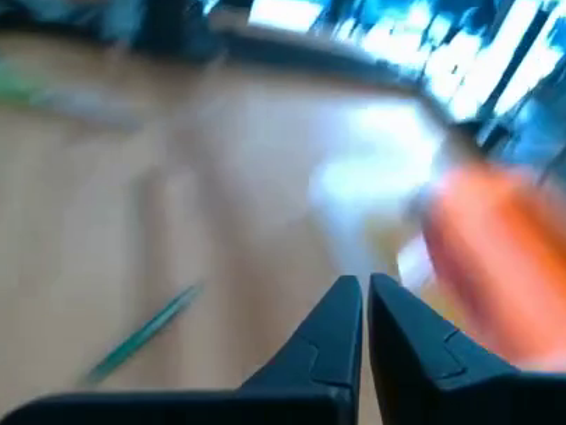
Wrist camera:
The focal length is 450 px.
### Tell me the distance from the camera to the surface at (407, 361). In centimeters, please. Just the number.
6.5

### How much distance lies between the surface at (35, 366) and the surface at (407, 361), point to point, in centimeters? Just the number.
22.9

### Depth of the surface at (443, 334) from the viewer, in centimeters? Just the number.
6.9

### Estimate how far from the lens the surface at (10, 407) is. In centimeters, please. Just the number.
21.9

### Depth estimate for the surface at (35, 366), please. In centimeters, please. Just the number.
23.6

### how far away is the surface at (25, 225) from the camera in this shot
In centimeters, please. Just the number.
30.2

